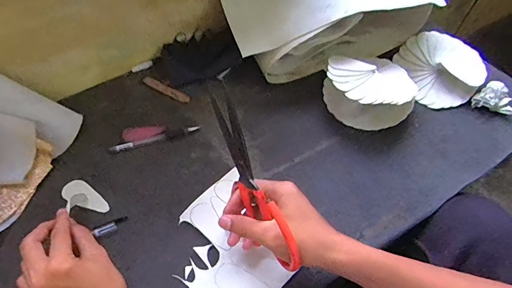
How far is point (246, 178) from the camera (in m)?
0.354
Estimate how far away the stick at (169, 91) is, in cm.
58.3
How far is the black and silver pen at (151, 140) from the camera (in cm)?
52.7
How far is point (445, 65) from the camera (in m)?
0.572
